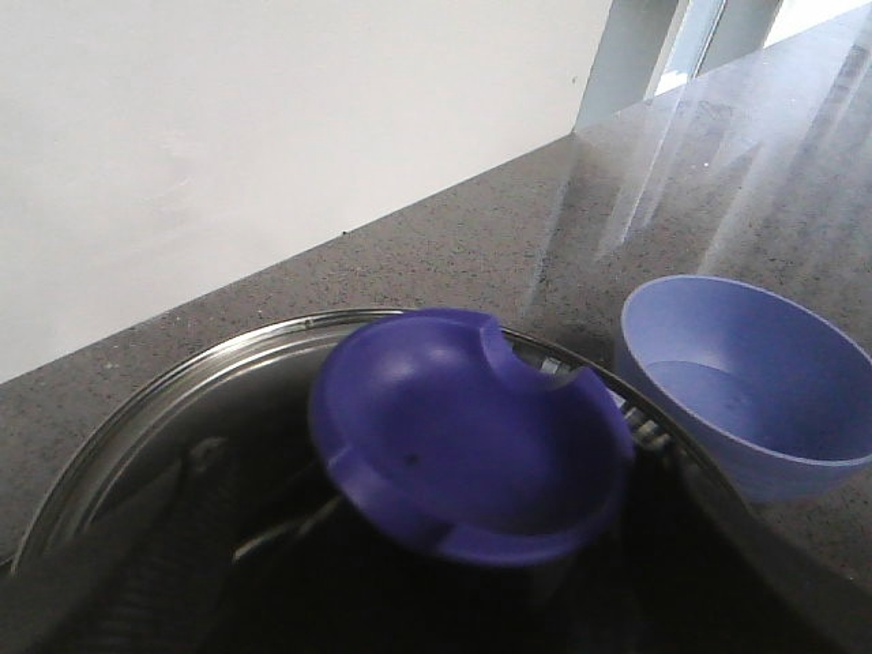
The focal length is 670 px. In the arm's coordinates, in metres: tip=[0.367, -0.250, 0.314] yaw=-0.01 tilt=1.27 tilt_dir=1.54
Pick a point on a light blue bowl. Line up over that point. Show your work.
Light blue bowl: at (770, 387)
Where the gripper would land: (432, 501)
Offset right in the image ~ 0.232 m
Offset up in the image ~ 0.228 m
Image right, in the arm's axes = (cos(yaw), sin(yaw)) = (cos(-0.01), sin(-0.01)) = (1.000, -0.010)
Image up, in the arm's axes = (-sin(yaw), cos(yaw)) = (0.010, 1.000)
Move = offset right * image right + offset up * image up = 0.232 * (1.000, -0.010) + 0.228 * (0.010, 1.000) = (0.234, 0.226) m
Target = tip + move = (0.367, -0.250) + (0.234, 0.226) = (0.601, -0.024) m
Length of the move = sqrt(0.234**2 + 0.226**2) = 0.325 m
Lined up before moving (within 0.02 m)? 0.325 >= 0.02, so no
